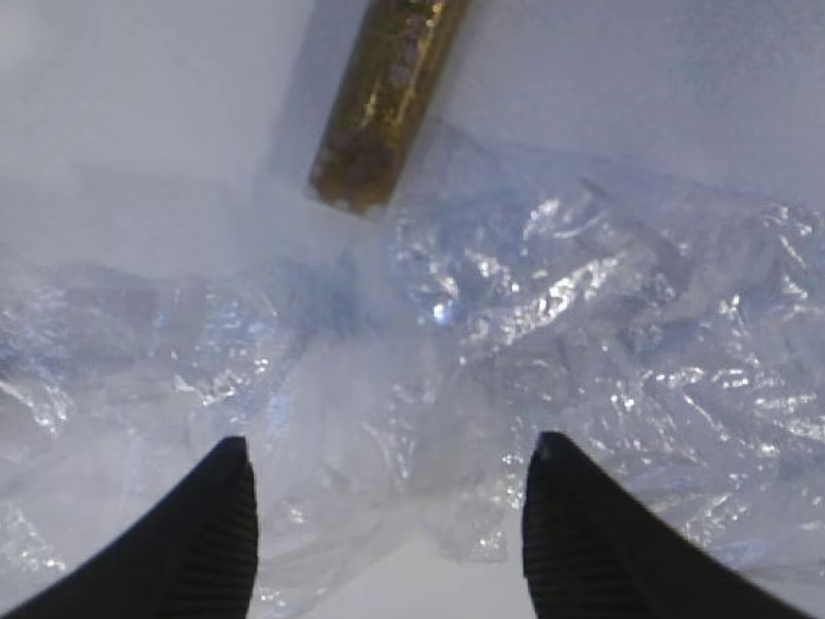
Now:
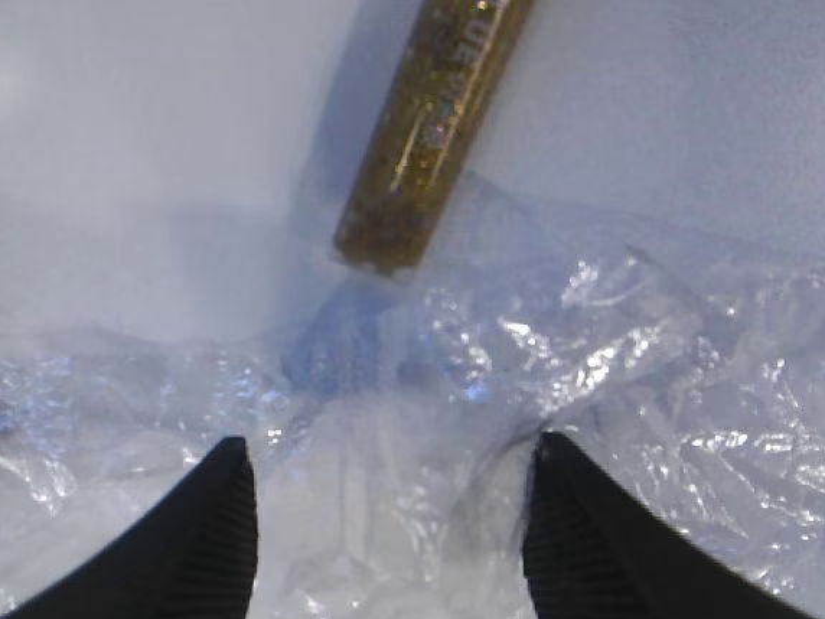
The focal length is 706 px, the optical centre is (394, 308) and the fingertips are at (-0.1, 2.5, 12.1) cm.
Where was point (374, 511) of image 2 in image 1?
[350, 426]
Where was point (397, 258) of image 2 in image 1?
[369, 197]
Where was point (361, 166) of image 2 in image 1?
[333, 105]
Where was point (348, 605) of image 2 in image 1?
[329, 515]
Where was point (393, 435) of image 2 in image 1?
[368, 357]
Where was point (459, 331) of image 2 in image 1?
[428, 261]
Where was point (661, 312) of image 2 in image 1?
[617, 246]
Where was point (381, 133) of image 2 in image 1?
[351, 73]
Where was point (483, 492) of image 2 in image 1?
[450, 409]
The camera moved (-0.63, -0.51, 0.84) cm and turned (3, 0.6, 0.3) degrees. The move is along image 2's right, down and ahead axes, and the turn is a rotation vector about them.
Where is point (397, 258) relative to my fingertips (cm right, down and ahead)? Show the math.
Same point in image 1: (369, 197)
Lens distortion: small
With the camera's turn undone = (369, 197) rotated by (-3, -0.6, -0.3) degrees = (361, 235)
Parallax in x = 361 − 397 = -36 px
Pixels from centre = 361 − 394 = -33 px
Depth = (focal length × move right − pixels from centre × move ahead) ÷ parallax = (706 × (-0.63) − (-33) × 0.84) ÷ (-36) = (-444.78 − (-27.72)) ÷ (-36) = -417.06 ÷ (-36) = 11.6 cm
Right of the camera = (x − centre x) × depth ÷ focal length = (397 − 394) × 11.6 ÷ 706 = 0.0 cm
Down from the camera = (y − centre y) × depth ÷ focal length = (258 − 308) × 11.6 ÷ 706 = -0.8 cm
Offset = (right, down, depth) − fingertips = (0.0, -0.8, 11.6) − (-0.1, 2.5, 12.1) = (0.1, -3.3, -0.5) cm
If I closed now, would that point be between the fingertips? no
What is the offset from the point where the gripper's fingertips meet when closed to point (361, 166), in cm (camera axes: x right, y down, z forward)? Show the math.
Same point in image 1: (333, 105)
Lens distortion: small
With the camera's turn undone = (333, 105) rotated by (-3, -0.6, -0.3) degrees = (325, 145)
Parallax in x = 325 − 361 = -36 px
Pixels from centre = 325 − 394 = -69 px
Depth = (focal length × move right − pixels from centre × move ahead) ÷ parallax = (706 × (-0.63) − (-69) × 0.84) ÷ (-36) = (-444.78 − (-57.96)) ÷ (-36) = -386.82 ÷ (-36) = 10.7 cm
Right of the camera = (x − centre x) × depth ÷ focal length = (361 − 394) × 10.7 ÷ 706 = -0.5 cm
Down from the camera = (y − centre y) × depth ÷ focal length = (166 − 308) × 10.7 ÷ 706 = -2.2 cm
Offset = (right, down, depth) − fingertips = (-0.5, -2.2, 10.7) − (-0.1, 2.5, 12.1) = (-0.4, -4.7, -1.4) cm
If I closed now, would that point be between the fingertips? no
